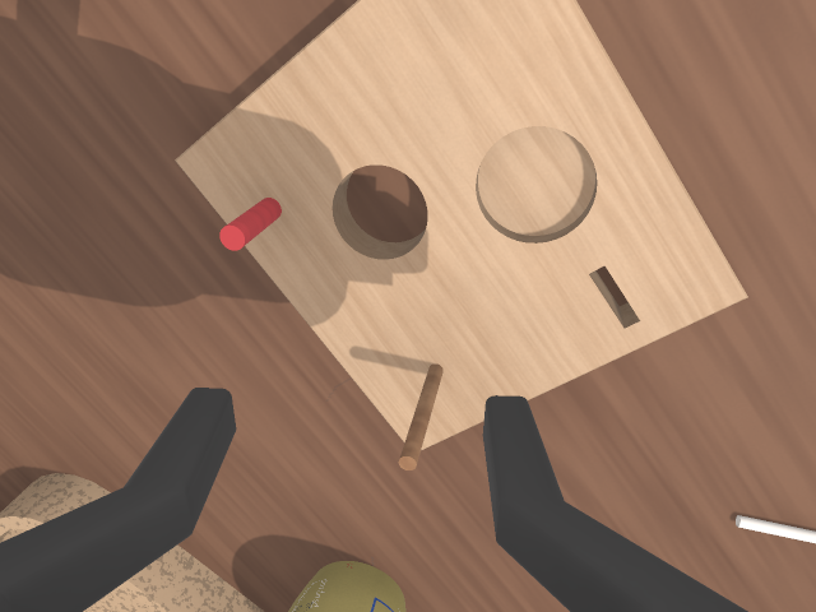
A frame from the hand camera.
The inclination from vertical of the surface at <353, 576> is 13 degrees.
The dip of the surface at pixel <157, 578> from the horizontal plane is 90 degrees.
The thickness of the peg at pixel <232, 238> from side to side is 0.6 centimeters.
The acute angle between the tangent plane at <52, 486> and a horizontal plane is 90 degrees.
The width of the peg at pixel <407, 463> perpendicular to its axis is 0.4 centimeters.
